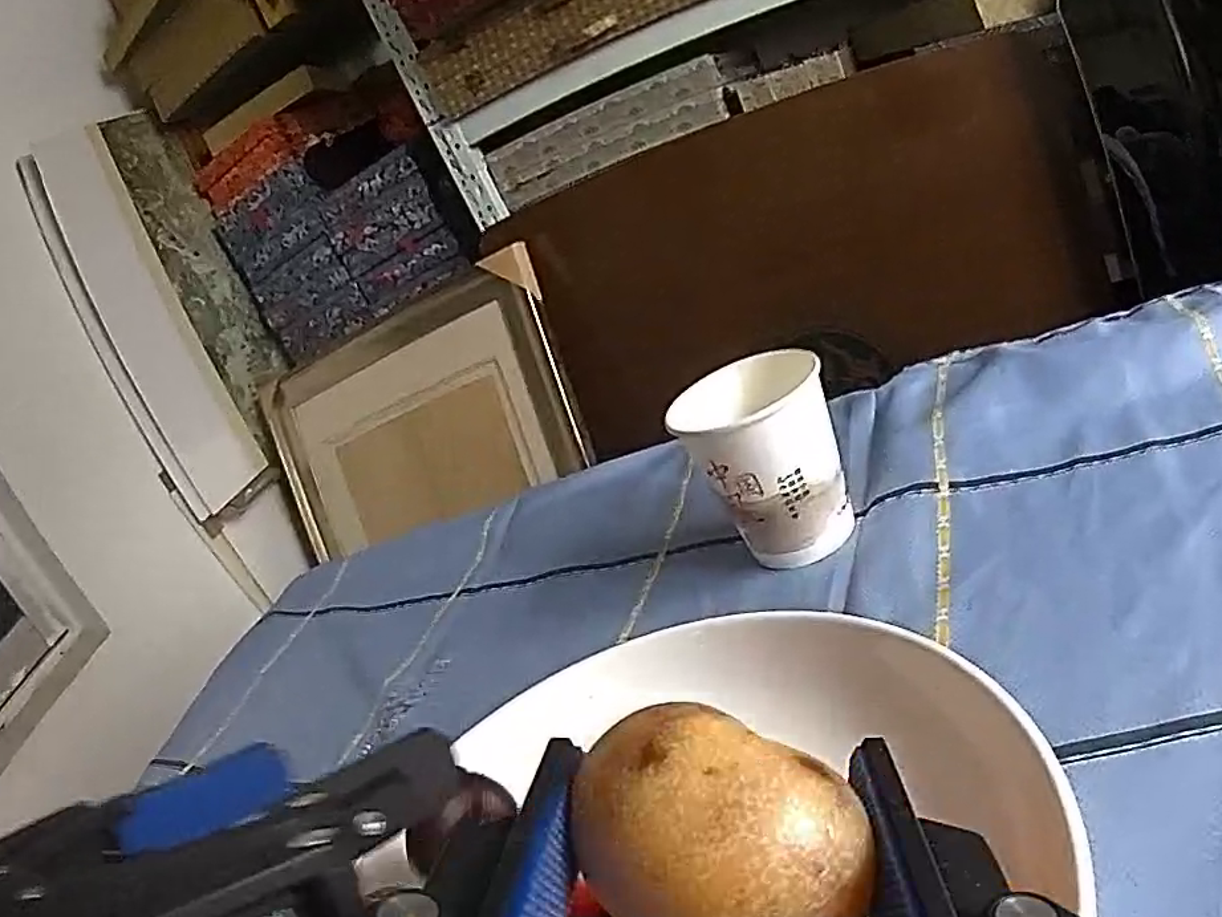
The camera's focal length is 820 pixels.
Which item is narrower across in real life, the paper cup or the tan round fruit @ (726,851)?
the tan round fruit

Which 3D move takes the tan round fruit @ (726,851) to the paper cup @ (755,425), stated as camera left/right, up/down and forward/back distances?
14 mm right / 89 mm up / 243 mm forward

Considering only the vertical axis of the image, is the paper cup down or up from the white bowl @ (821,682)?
up

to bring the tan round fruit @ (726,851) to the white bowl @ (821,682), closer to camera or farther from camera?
farther

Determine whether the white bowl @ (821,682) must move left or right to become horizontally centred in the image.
left

